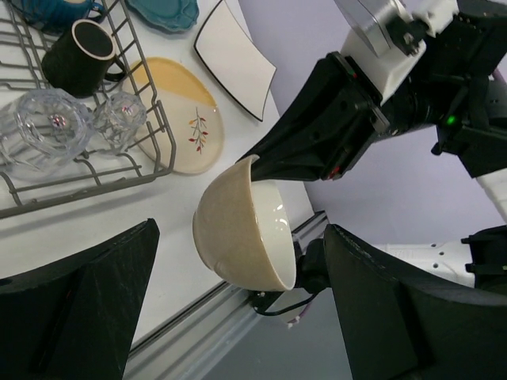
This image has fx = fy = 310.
Q1. For 'the gripper does not have the black mug seen at column 76, row 63 on its ___ side' to be inaccurate in the camera view, which word goes in the blank, left or right?
A1. left

Q2. To move the teal mug seen at column 51, row 16 toward the middle of the image, do I slide it left or right?
A2. right

